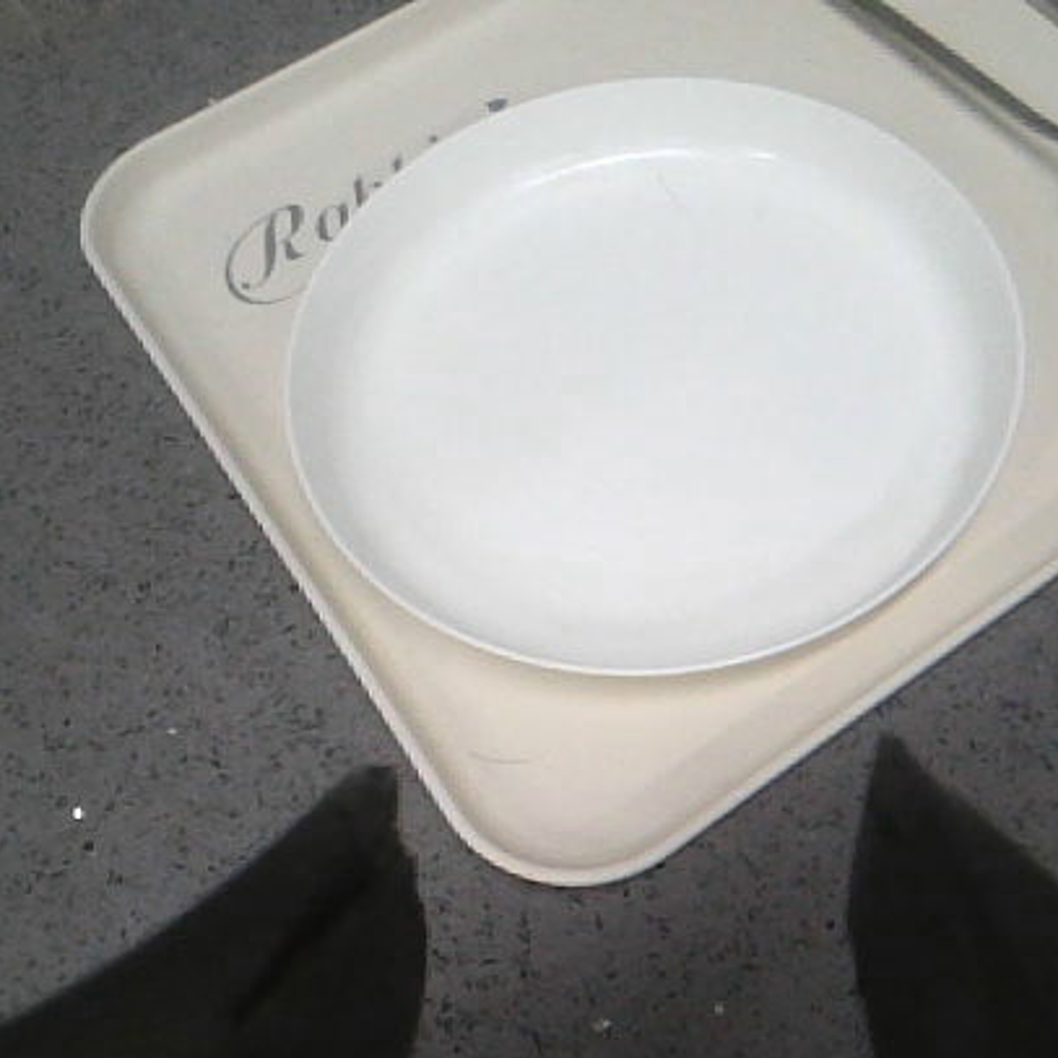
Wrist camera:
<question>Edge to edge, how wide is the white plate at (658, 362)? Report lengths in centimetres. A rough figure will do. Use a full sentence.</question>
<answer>The real width of the white plate at (658, 362) is roughly 18 cm.</answer>
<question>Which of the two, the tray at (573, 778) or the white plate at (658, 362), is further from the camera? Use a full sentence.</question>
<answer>Looking at the tray at (573, 778) and the white plate at (658, 362), the one further back is the white plate.</answer>
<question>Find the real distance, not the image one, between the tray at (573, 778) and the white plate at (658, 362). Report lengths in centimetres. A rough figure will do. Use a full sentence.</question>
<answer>The direct distance between the tray at (573, 778) and the white plate at (658, 362) works out to 12 cm.</answer>
